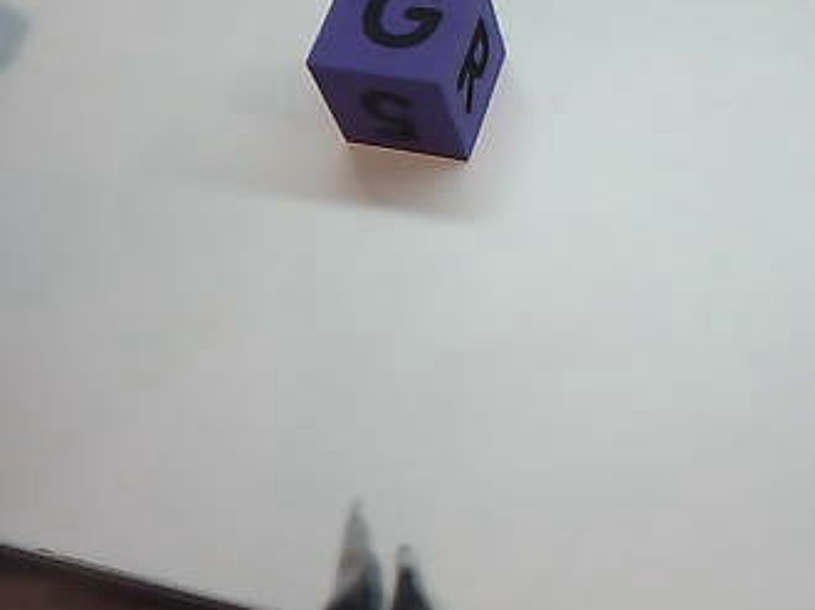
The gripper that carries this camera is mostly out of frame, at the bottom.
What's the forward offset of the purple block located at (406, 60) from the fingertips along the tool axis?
10.9 in.
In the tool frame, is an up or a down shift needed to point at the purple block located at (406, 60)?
Down.
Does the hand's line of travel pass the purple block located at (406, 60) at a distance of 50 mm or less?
No.
